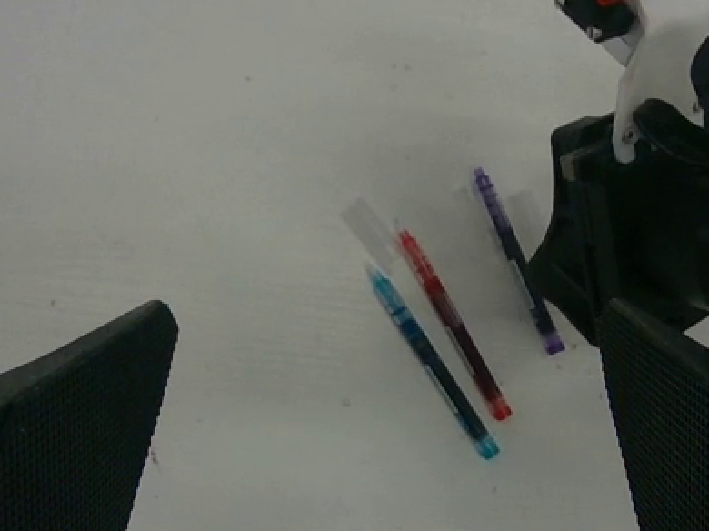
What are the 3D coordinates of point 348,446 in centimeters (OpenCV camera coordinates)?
(-0.3, 9.2, 36.8)

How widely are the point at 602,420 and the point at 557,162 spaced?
0.589 feet

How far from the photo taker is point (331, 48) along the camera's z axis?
0.421 meters

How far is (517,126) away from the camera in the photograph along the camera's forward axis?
1.403ft

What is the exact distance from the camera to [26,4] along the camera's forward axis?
398 mm

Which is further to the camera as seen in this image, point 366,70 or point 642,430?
point 366,70

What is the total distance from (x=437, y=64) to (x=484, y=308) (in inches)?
6.02

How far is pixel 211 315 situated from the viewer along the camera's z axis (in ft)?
1.224

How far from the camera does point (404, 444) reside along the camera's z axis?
37.2 cm

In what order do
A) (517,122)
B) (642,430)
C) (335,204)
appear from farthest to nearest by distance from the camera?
(517,122)
(335,204)
(642,430)

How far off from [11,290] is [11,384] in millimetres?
280

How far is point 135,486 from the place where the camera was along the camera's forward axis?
138 millimetres

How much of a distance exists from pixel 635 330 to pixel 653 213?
0.144 m

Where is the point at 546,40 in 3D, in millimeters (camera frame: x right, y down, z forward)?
(125, -146, 446)

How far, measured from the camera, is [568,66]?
44.4cm

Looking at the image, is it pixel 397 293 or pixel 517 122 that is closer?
pixel 397 293

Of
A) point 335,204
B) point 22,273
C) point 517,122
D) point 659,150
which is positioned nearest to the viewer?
point 659,150

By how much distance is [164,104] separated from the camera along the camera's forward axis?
39.6 centimetres

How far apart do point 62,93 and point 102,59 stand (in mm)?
29

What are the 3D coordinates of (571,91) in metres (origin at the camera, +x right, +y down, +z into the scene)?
(0.139, -0.111, 0.440)

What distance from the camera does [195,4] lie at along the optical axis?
0.414 m

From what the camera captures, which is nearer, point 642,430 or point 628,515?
point 642,430

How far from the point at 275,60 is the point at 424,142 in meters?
0.099
